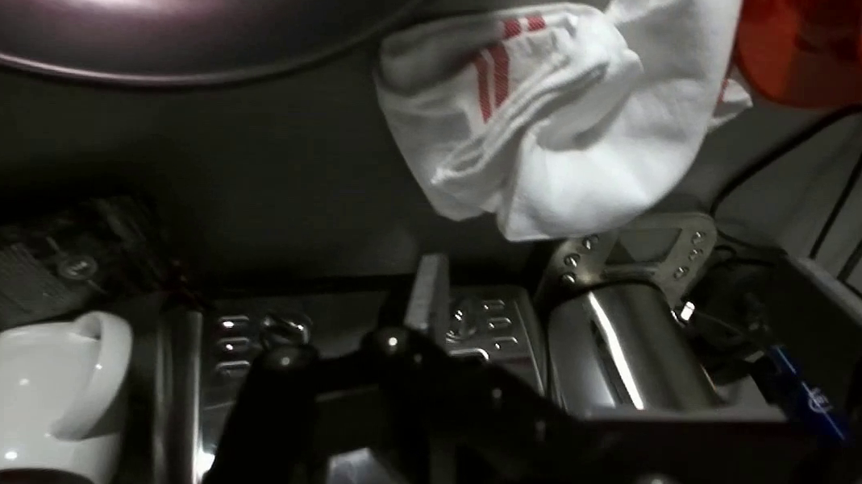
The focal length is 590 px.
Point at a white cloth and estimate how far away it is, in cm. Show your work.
Location: (553, 101)
Opposite edges: (411, 168), (732, 40)
Size in the image = √((732 − 411)² + (168 − 40)²) = 346 px
Actual size ≈ 19.9 cm
Distance = focal length × actual size ÷ size in the image = 590 × 19.9 ÷ 346 = 33.9 cm
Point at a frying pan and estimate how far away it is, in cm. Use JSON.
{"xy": [151, 2], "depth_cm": 25.3}
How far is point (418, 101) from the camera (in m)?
0.32
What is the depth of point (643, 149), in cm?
37.6
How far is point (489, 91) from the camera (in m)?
0.34
